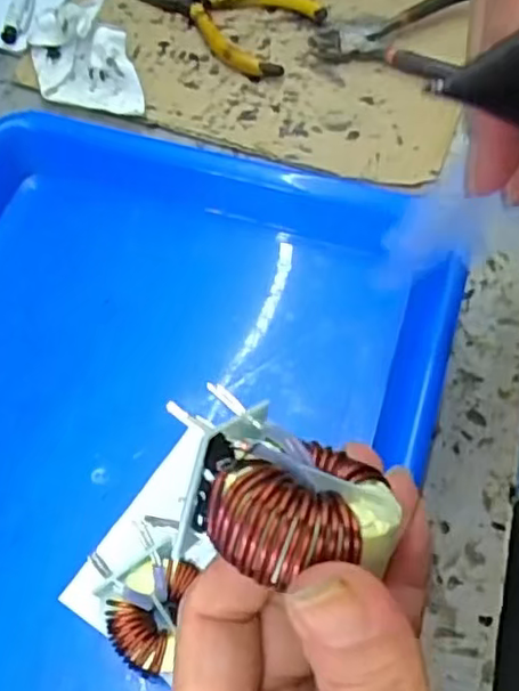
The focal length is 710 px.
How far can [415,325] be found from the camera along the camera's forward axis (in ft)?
1.016

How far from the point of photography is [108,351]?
334 millimetres

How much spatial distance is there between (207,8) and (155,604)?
354 millimetres

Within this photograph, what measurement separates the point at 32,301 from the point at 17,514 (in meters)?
0.108

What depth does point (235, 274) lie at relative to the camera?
34.9cm

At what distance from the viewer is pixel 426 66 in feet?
1.351

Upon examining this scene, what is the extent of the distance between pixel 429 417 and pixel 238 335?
0.304ft

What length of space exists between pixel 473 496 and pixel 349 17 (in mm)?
305

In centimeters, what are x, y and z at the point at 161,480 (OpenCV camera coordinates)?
(-4.2, 5.7, 29.8)

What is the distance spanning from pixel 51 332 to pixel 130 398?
0.175 feet

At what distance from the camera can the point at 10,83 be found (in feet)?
1.353

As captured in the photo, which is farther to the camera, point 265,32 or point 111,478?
point 265,32

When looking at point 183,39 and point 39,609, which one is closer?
point 39,609

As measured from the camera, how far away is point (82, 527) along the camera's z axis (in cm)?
28.8

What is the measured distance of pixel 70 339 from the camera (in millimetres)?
336

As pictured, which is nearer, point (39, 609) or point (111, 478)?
point (39, 609)

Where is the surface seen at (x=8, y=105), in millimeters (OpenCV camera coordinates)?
(-147, -141, 401)

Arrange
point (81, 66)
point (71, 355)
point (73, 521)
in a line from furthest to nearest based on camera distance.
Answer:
point (81, 66), point (71, 355), point (73, 521)

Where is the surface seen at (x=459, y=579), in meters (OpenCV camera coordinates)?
(0.077, 0.092, 0.288)

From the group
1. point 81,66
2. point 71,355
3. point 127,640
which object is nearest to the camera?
point 127,640

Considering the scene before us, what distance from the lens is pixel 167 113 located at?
15.85 inches

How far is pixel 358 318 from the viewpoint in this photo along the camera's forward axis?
12.74 inches

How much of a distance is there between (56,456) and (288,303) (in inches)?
5.04
